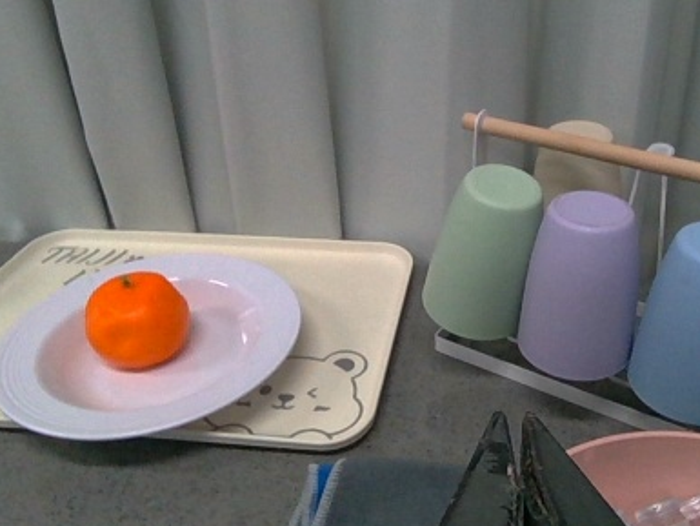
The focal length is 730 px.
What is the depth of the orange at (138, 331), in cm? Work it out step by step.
Physical size ≈ 7.4 cm
Edge pixels: (138, 272), (138, 368)
Apparent size = 368 − 272 = 96 px
Depth = focal length × physical size ÷ apparent size = 730 × 7.4 ÷ 96 = 56.3 cm
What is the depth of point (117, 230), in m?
0.73
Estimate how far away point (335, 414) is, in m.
0.52
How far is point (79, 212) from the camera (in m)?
0.72
